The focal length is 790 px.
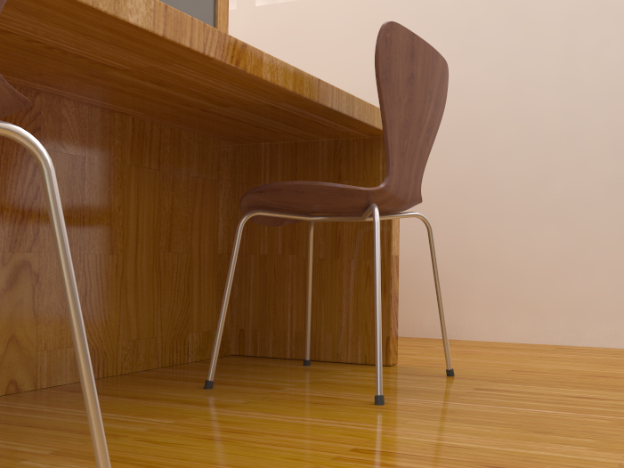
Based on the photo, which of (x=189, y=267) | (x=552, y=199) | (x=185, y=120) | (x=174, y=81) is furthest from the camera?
(x=552, y=199)

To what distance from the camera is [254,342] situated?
6.75 ft

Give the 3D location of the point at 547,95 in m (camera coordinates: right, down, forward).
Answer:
(0.75, -0.44, 2.49)

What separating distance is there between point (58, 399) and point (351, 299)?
771mm

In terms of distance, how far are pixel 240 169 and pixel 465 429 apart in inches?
44.3

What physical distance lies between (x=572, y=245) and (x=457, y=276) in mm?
386

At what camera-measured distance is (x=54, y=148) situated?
5.10ft

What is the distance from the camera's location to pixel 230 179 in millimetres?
2088

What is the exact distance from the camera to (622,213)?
7.76ft

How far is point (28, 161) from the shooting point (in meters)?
1.50

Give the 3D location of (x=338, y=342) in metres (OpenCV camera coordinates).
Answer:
(0.07, 0.27, 1.95)

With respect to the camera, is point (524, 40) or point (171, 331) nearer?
point (171, 331)

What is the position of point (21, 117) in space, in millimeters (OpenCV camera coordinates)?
(-529, -213, 1485)

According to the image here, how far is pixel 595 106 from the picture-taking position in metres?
2.42

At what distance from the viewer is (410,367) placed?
1877mm

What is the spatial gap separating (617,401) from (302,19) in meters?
1.95

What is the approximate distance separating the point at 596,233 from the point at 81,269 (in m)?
1.56

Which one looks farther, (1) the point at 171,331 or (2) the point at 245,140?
(2) the point at 245,140

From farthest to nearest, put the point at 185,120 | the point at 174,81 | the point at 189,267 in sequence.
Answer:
the point at 189,267
the point at 185,120
the point at 174,81

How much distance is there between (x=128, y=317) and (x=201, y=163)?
1.47 feet

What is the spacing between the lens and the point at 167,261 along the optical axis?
1.86 metres

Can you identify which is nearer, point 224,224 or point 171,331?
point 171,331

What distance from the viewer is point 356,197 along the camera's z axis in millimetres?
1474
